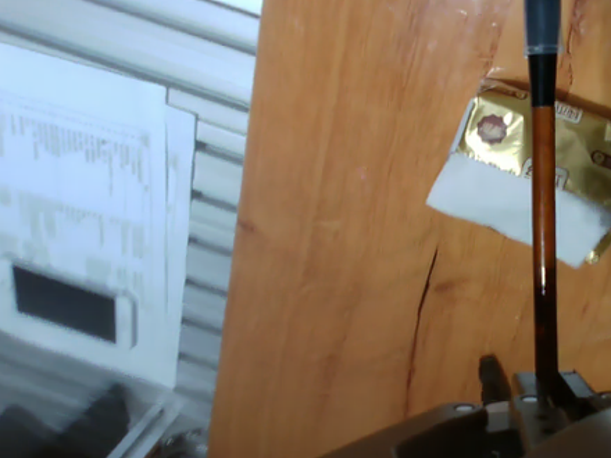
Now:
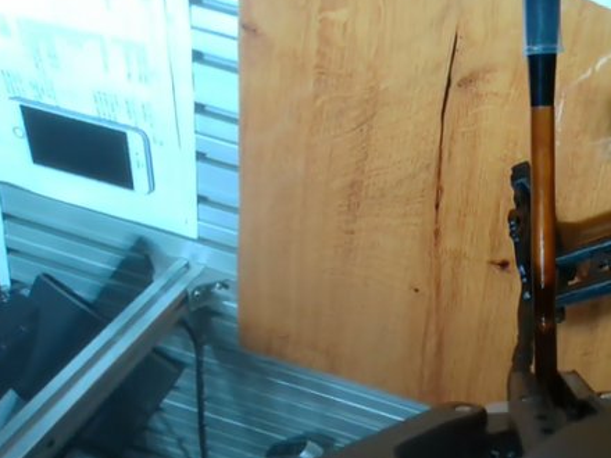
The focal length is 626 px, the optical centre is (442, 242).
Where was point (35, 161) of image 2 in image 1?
[19, 309]
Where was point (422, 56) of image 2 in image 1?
[404, 264]
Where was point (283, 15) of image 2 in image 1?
[279, 219]
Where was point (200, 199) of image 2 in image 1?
[181, 355]
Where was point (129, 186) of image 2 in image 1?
[112, 340]
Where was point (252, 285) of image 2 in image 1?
[223, 432]
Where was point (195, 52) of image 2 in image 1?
[191, 237]
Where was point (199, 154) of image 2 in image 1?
[184, 319]
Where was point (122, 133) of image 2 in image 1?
[111, 298]
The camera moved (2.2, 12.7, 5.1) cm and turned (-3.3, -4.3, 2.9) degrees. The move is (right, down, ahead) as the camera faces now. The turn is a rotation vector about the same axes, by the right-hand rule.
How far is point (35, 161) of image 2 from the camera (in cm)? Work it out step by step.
In image 1: (19, 309)
Lens distortion: small
Without the rotation = (19, 309) rotated by (3.3, 4.3, -2.9) degrees = (89, 290)
Disparity in y = 290 - 161 = 129 px
Pixels from centre = 290 - 242 = 48 px
Depth = (focal length · move down - pixels from centre · move ahead) / disparity = (626 · 12.7 - 48 · 5.1) / 129 = (7950.2 - 244.8) / 129 = 7705.4 / 129 = 59.7 cm
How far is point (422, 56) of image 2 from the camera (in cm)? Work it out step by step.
In image 1: (404, 264)
Lens distortion: small
Without the rotation = (404, 264) rotated by (3.3, 4.3, -2.9) degrees = (451, 229)
Disparity in y = 229 - 56 = 173 px
Pixels from centre = 229 - 242 = -13 px
Depth = (focal length · move down - pixels from centre · move ahead) / disparity = (626 · 12.7 - (-13) · 5.1) / 173 = (7950.2 - (-66.3)) / 173 = 8016.5 / 173 = 46.3 cm
